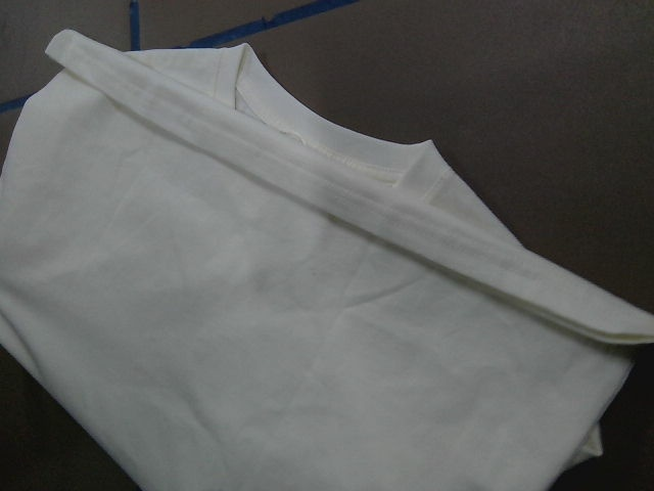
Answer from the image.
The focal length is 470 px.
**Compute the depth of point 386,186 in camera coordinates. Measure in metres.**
Roughly 0.297 metres.

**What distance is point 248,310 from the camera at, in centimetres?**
Somewhere near 32.2 centimetres.

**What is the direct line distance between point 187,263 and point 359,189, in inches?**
5.7 inches

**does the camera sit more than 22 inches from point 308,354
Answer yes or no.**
no

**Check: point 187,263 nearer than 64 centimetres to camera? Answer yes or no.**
yes

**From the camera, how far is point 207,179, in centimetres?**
It's about 35.7 centimetres away.

